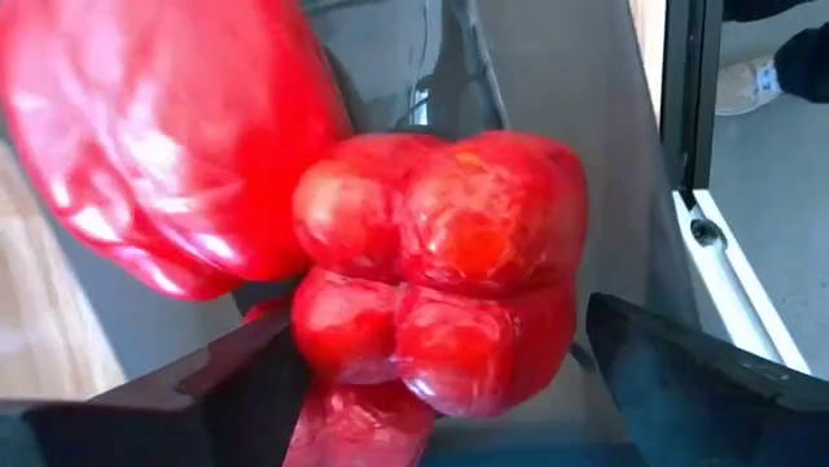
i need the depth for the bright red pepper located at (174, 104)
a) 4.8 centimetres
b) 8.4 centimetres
b)
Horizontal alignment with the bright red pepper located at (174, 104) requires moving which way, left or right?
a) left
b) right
a)
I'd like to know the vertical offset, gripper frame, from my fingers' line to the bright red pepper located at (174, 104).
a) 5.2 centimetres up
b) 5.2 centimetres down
a)
